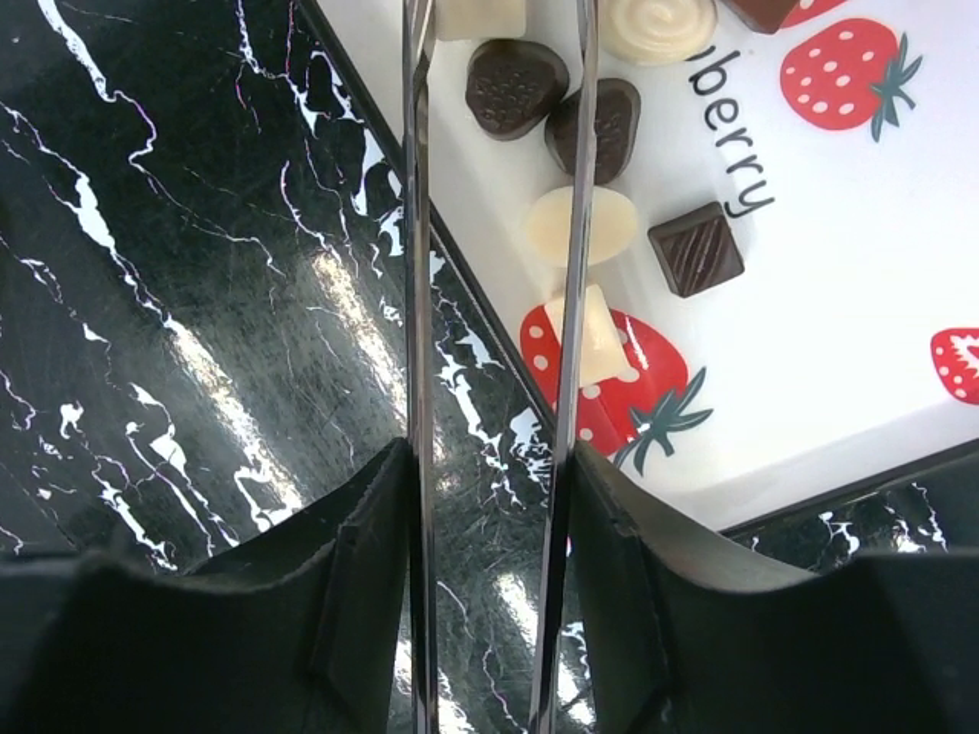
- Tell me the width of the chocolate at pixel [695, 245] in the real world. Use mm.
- 25 millimeters
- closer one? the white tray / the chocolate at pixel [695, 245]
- the chocolate
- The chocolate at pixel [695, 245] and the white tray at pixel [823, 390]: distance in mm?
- 86 millimeters
